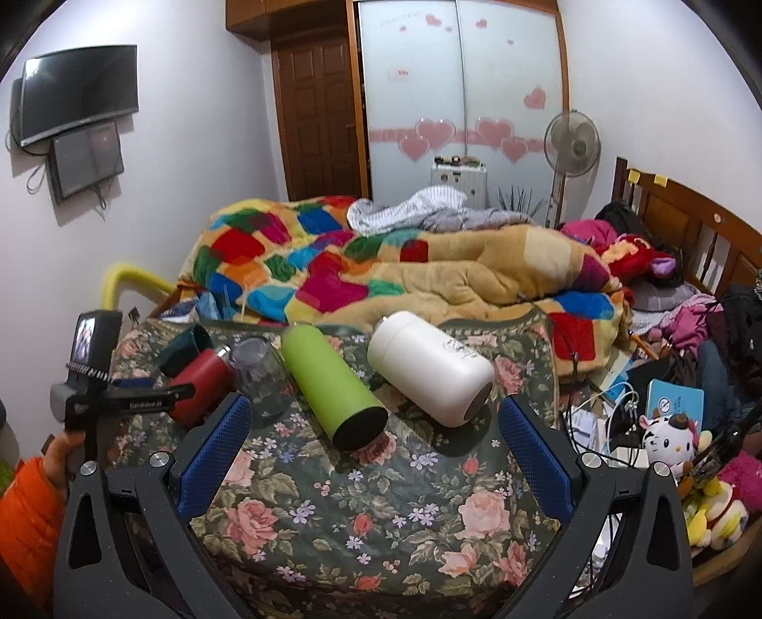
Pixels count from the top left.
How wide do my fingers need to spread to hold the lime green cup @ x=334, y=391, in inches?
2.5 inches, roughly.
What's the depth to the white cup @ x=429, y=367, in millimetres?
Depth: 289 millimetres.
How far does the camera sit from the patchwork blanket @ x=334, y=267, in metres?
It's about 0.774 metres away.
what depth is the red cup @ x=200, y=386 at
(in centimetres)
About 33.0 centimetres from the camera.
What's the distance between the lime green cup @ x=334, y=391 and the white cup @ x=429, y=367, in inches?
Close to 3.9 inches.
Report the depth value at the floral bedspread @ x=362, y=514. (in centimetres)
Maybe 24.0 centimetres.
